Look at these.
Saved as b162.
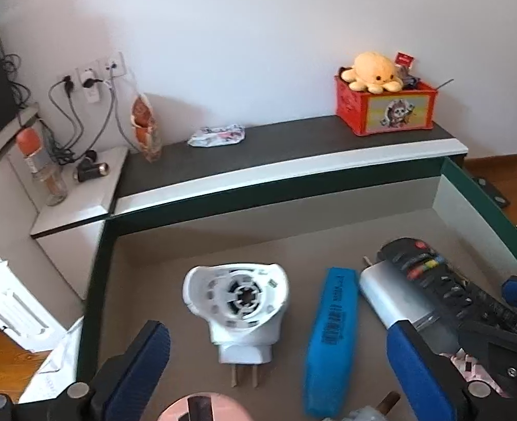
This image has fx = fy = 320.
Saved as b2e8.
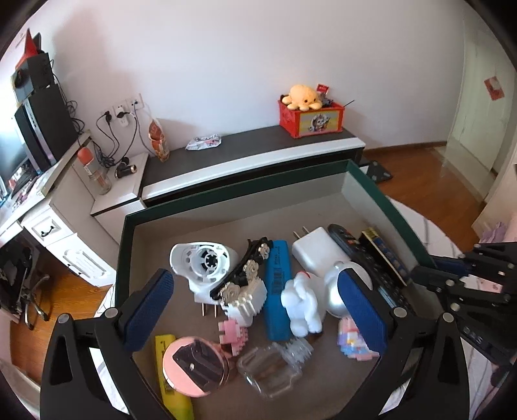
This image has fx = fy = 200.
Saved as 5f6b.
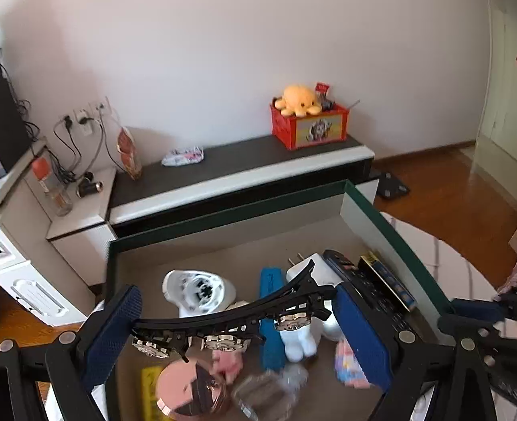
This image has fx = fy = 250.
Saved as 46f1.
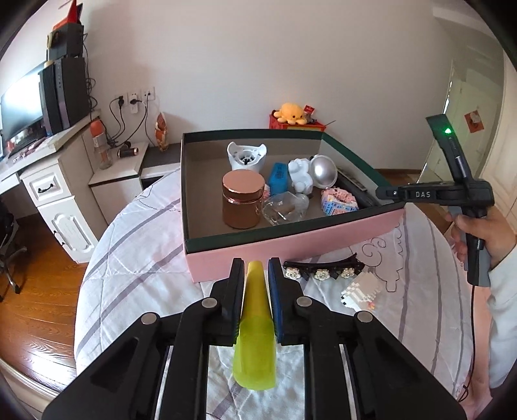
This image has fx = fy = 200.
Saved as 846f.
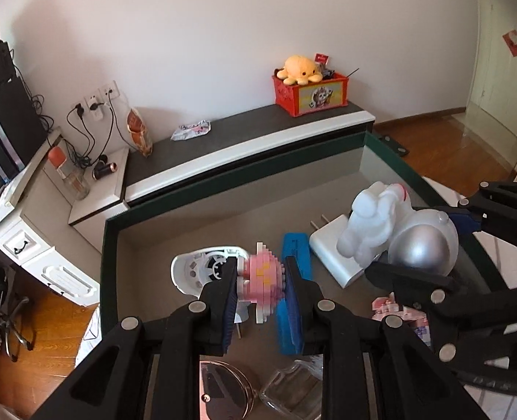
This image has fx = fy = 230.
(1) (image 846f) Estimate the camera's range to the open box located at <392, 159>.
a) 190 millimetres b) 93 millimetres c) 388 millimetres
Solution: a) 190 millimetres
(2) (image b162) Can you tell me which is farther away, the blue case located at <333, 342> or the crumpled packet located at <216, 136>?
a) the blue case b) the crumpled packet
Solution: b) the crumpled packet
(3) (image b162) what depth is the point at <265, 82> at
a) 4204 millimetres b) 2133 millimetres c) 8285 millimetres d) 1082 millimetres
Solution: d) 1082 millimetres
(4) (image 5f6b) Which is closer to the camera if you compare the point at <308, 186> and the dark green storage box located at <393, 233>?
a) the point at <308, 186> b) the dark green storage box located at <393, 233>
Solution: b) the dark green storage box located at <393, 233>
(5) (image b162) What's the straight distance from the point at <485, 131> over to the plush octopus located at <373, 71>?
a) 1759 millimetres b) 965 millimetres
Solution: b) 965 millimetres
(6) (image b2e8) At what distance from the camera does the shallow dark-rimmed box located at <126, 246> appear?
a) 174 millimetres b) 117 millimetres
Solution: a) 174 millimetres
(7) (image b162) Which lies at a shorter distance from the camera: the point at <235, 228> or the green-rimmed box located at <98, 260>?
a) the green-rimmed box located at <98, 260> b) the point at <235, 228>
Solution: a) the green-rimmed box located at <98, 260>
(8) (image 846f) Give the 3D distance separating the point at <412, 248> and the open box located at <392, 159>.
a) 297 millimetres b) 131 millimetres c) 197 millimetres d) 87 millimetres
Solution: b) 131 millimetres
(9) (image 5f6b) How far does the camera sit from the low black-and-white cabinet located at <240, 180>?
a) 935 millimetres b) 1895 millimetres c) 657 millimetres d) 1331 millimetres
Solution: a) 935 millimetres
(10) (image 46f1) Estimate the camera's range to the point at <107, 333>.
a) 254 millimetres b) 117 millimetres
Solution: b) 117 millimetres
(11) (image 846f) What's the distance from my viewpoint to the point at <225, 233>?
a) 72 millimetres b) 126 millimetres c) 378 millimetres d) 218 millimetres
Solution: d) 218 millimetres
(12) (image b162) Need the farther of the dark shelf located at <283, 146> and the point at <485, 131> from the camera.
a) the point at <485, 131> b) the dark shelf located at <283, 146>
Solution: a) the point at <485, 131>
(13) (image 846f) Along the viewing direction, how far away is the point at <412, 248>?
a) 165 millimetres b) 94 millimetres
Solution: b) 94 millimetres
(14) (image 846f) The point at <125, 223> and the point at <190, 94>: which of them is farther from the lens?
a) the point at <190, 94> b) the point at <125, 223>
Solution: a) the point at <190, 94>
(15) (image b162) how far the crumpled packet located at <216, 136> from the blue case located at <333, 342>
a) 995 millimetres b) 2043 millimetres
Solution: a) 995 millimetres
